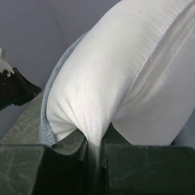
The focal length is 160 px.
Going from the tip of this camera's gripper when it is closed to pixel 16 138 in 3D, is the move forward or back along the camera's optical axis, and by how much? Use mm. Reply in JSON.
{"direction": "forward", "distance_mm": 596}

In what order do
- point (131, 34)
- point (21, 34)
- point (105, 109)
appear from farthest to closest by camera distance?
point (21, 34) > point (131, 34) > point (105, 109)

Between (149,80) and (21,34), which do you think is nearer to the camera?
(149,80)

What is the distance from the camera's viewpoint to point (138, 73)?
11.1cm

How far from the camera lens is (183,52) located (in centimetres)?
13.2

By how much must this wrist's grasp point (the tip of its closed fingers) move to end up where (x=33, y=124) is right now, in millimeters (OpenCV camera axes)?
(-300, 108, 615)

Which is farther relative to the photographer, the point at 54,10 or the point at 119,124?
the point at 54,10

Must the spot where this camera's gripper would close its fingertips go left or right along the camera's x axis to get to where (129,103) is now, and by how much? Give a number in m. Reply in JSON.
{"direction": "right", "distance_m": 0.022}

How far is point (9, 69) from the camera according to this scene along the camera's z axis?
0.42 m

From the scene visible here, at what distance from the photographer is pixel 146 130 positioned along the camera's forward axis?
0.470 feet

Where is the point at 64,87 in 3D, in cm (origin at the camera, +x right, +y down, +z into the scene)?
(-2.5, -0.7, 12.0)

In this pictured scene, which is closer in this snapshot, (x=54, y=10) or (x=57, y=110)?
(x=57, y=110)

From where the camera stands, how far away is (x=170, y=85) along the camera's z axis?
5.21 inches

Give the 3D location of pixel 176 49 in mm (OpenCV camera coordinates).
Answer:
(65, -39, 128)

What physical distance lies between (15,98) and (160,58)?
1.320ft

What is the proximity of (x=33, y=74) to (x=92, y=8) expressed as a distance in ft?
1.41

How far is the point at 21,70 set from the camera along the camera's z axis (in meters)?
0.76

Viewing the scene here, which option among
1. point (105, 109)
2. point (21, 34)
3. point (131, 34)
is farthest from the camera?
point (21, 34)

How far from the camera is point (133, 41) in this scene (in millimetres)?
118

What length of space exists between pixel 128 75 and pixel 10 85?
384 millimetres

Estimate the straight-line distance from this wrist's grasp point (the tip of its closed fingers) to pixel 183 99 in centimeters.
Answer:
8.4

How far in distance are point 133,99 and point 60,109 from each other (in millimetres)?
55

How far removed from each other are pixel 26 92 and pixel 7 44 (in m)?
0.35

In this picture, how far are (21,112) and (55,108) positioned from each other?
77.9 cm

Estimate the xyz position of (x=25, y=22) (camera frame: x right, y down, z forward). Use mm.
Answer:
(-312, -327, 702)

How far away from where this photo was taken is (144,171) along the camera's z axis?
30 mm

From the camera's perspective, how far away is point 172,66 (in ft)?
0.42
